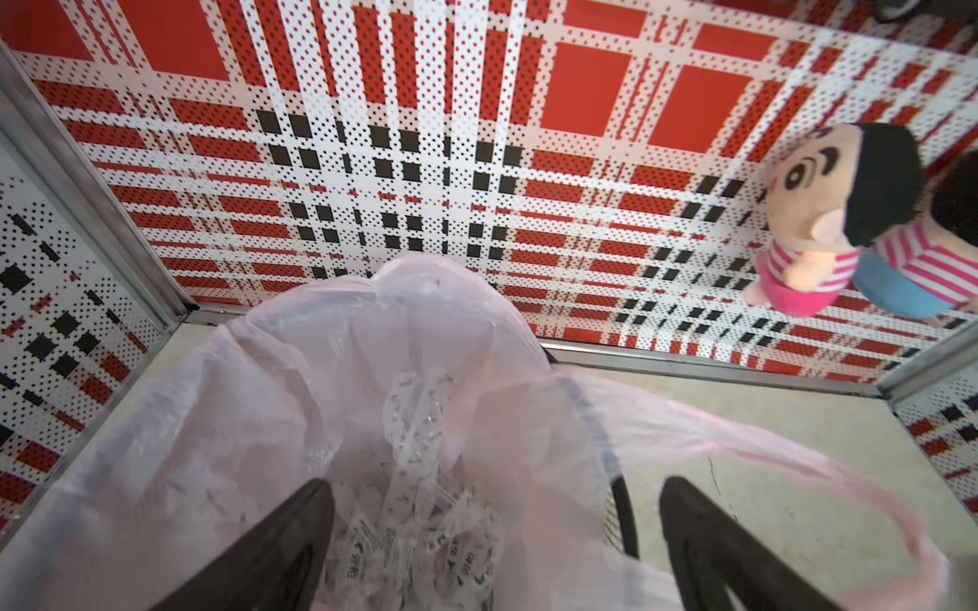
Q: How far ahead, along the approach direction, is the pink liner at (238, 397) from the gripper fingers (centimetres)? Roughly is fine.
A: Still 8 centimetres.
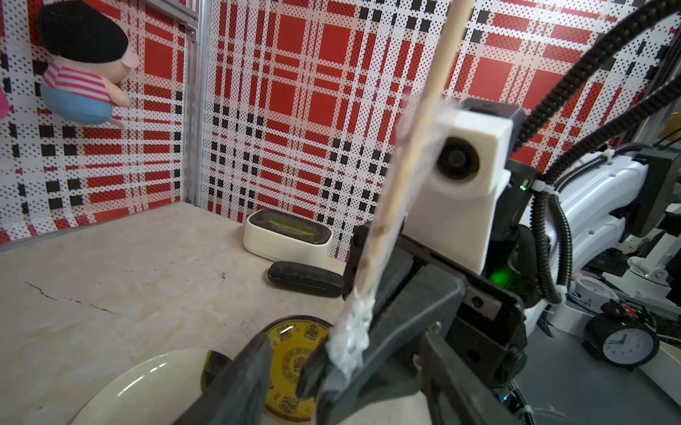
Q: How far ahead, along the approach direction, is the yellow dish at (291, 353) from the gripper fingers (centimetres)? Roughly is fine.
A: Still 16 centimetres.
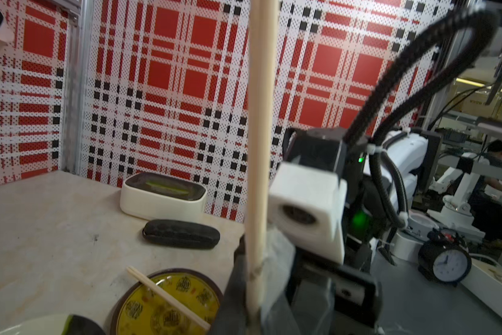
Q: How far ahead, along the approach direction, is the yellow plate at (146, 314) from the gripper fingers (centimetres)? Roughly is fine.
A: Still 10 centimetres.
